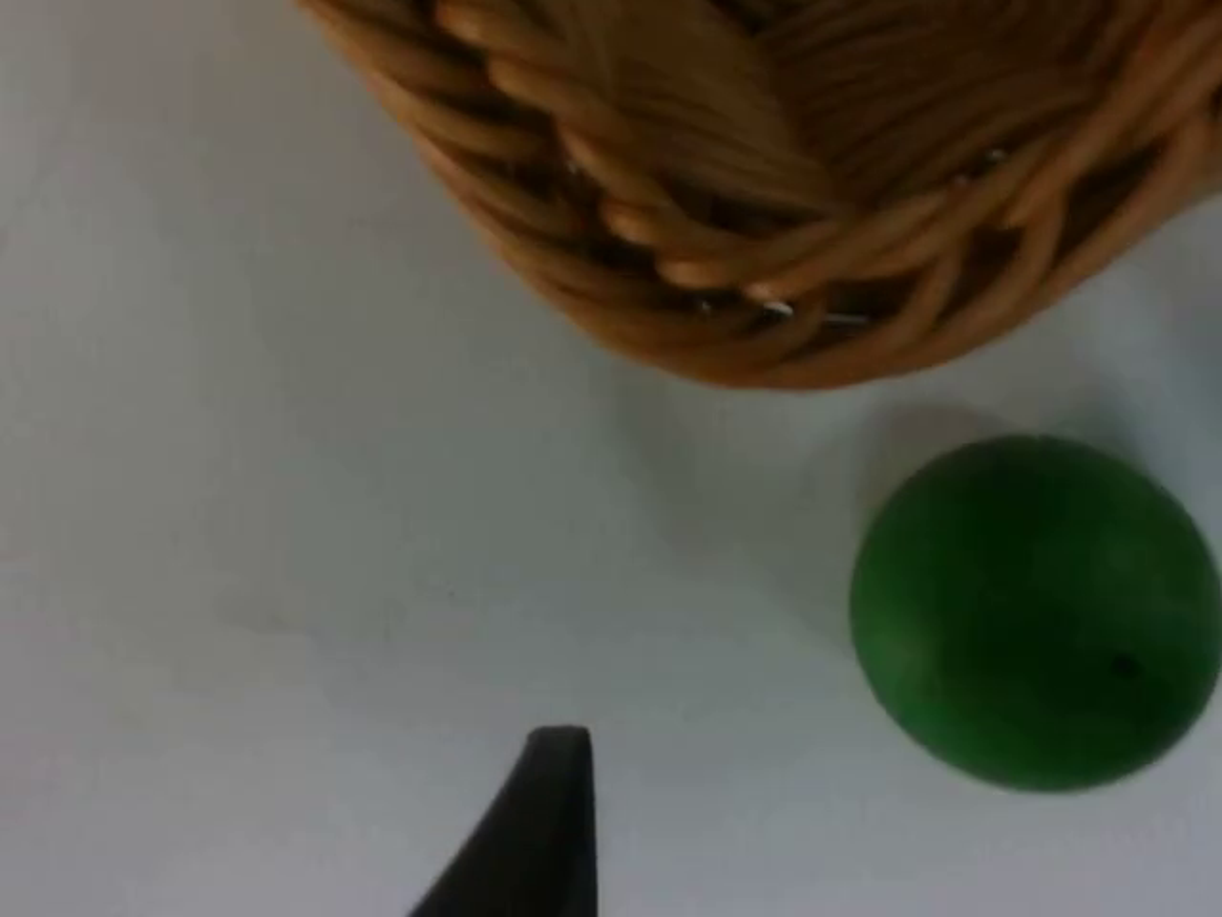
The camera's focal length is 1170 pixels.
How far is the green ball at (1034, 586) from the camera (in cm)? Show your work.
Actual size ≈ 4.3 cm
Edge pixels: (1034, 436), (1034, 789)
Size in pixels = 789 - 436 = 353 px
Depth = focal length * actual size / size in pixels = 1170 * 4.3 / 353 = 14.3 cm
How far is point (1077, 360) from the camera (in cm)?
16.2
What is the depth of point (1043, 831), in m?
0.17
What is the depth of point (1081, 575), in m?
0.13
